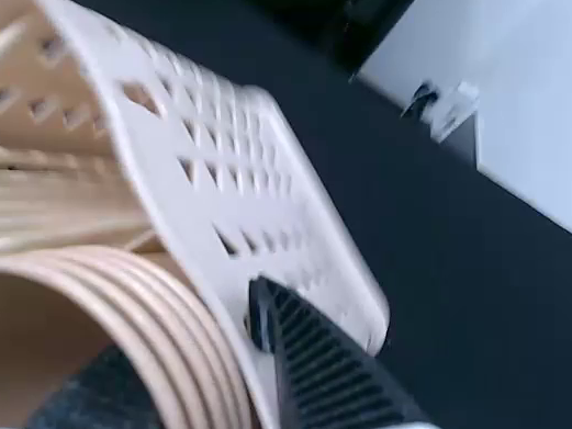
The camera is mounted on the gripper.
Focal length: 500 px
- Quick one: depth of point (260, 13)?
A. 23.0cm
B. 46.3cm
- B
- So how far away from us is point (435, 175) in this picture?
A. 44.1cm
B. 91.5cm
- A
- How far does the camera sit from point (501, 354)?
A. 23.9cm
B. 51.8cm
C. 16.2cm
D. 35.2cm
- D
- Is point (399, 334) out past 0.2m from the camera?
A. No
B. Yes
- B
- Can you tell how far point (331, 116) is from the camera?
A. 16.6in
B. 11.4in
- A
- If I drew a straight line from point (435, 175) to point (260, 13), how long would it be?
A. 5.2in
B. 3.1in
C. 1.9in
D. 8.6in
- D
